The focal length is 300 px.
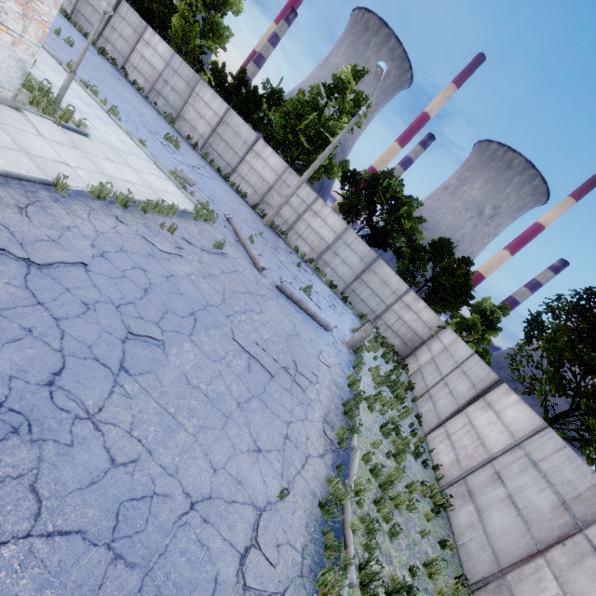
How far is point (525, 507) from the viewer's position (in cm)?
714

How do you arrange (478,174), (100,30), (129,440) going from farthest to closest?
1. (478,174)
2. (100,30)
3. (129,440)

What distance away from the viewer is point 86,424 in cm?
355

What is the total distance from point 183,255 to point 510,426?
36.7 feet

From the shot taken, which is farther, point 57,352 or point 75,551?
point 57,352

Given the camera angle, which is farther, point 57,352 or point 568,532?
point 568,532

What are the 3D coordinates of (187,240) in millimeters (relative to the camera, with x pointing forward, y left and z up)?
(9180, 3399, 1764)

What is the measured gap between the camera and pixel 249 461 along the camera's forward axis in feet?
16.0

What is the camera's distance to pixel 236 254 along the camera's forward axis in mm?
11578

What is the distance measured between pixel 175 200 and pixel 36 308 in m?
7.93

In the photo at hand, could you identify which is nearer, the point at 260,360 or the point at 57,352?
the point at 57,352

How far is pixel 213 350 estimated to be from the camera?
6.30 metres

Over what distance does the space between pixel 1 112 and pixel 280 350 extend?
885cm

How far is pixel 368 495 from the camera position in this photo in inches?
258

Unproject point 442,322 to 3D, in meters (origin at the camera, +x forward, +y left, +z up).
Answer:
(19.56, -9.51, -1.62)

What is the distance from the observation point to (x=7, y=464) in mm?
2822

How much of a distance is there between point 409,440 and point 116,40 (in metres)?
31.5

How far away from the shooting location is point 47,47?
41.7ft

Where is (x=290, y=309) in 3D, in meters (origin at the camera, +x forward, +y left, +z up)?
(11.52, 0.31, -0.45)

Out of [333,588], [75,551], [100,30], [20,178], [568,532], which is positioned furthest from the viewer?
[100,30]

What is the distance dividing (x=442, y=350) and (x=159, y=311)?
15719 millimetres

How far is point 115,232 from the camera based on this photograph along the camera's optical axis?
6.83 meters

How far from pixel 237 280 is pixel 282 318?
2.02 meters
